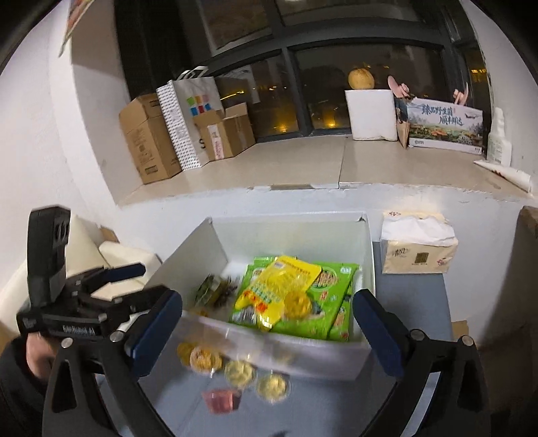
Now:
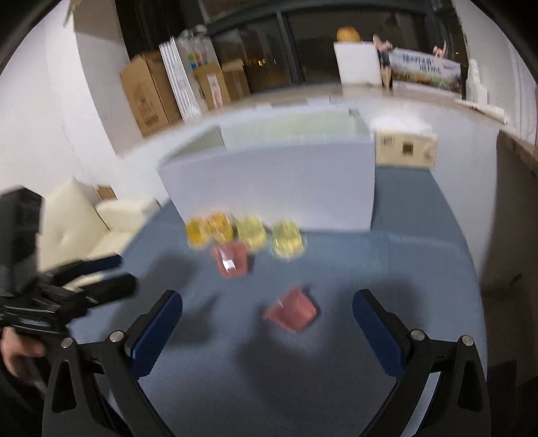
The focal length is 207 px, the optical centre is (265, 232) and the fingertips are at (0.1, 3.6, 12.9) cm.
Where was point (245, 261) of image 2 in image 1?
[230, 400]
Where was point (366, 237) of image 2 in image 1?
[352, 386]
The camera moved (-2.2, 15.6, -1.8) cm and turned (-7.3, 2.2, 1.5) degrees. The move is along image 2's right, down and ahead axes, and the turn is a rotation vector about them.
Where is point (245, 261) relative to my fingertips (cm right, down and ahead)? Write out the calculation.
Match in image 1: (230, 400)
Lens distortion: too large to triangulate
Depth by eye ≈ 21.4 cm
Right of the camera = (x - centre x) · depth / focal length = (245 - 265) · 21.4 / 207 = -2.1 cm
Down from the camera = (y - centre y) · depth / focal length = (261 - 232) · 21.4 / 207 = 3.0 cm
Offset = (right, down, depth) - fingertips = (-2.1, 3.0, 21.4) - (0.1, 3.6, 12.9) = (-2.2, -0.6, 8.5) cm
Between the fingers? no
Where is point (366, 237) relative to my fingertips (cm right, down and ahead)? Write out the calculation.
Match in image 1: (352, 386)
Lens distortion: too large to triangulate
Depth by eye ≈ 23.1 cm
Right of the camera ≈ 12.3 cm
Down from the camera ≈ 0.6 cm
Offset = (right, down, depth) - fingertips = (12.3, 0.6, 23.1) - (0.1, 3.6, 12.9) = (12.2, -3.0, 10.2) cm
Between the fingers? no
